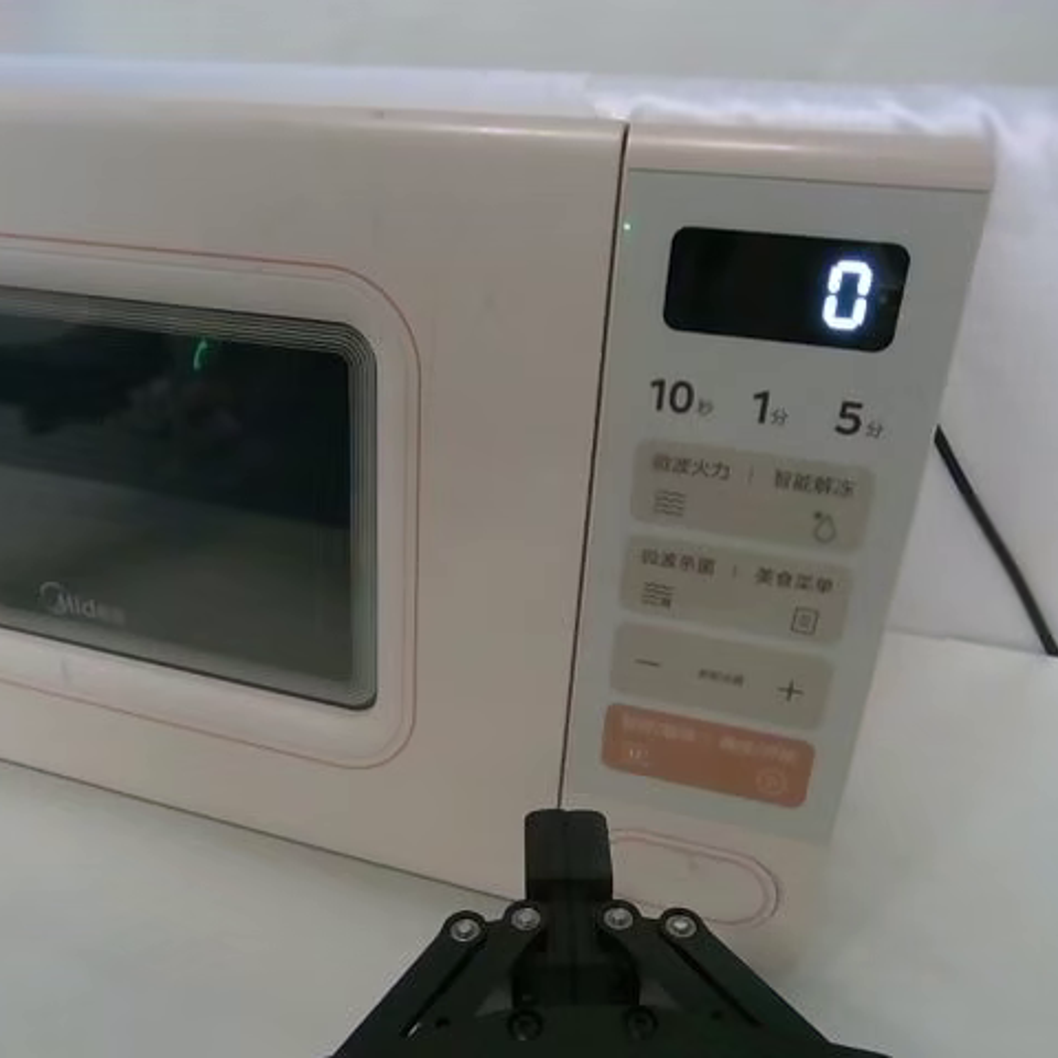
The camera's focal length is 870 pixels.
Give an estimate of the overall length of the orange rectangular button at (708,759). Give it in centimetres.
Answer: 5.9
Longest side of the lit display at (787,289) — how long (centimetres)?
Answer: 5.3
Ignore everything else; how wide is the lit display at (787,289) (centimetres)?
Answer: 2.3
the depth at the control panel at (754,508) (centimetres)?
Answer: 21.9
